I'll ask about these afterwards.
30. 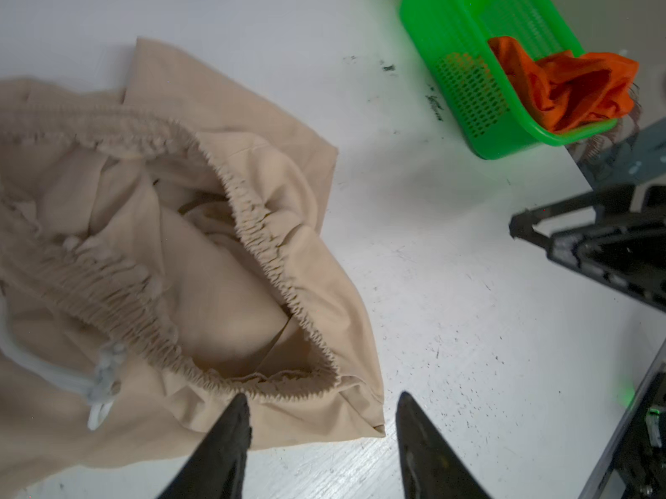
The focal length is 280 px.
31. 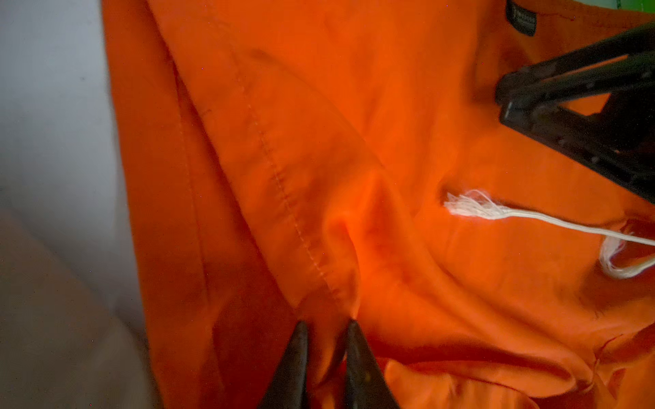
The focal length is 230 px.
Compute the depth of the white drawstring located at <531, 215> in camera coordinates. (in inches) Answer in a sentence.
In this image, the depth of the white drawstring located at <531, 215> is roughly 6.5 inches.
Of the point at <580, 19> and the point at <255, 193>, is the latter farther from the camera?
No
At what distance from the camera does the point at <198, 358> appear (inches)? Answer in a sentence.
The camera is separated from the point at <198, 358> by 3.7 inches.
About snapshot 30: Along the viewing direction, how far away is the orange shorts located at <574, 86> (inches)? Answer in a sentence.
From where the picture was taken, the orange shorts located at <574, 86> are about 14.8 inches away.
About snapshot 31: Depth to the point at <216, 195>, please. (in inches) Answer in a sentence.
The distance between the lens and the point at <216, 195> is 3.7 inches.
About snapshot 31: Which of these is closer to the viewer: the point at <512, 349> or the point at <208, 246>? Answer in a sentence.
Of the point at <208, 246> and the point at <512, 349>, the one nearer the lens is the point at <208, 246>.
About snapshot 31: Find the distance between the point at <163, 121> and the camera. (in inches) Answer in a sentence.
By my estimate, the point at <163, 121> is 3.4 inches from the camera.
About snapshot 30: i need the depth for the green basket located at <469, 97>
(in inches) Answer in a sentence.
The distance from the camera to the green basket located at <469, 97> comes out to 16.7 inches.
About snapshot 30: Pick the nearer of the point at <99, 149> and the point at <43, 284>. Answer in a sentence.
In the comparison between the point at <99, 149> and the point at <43, 284>, the closer to the camera is the point at <43, 284>.
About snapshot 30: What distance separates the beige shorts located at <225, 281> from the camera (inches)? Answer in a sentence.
Along the camera's viewing axis, the beige shorts located at <225, 281> are 8.6 inches out.
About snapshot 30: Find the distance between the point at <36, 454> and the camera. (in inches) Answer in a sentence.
By my estimate, the point at <36, 454> is 6.8 inches from the camera.
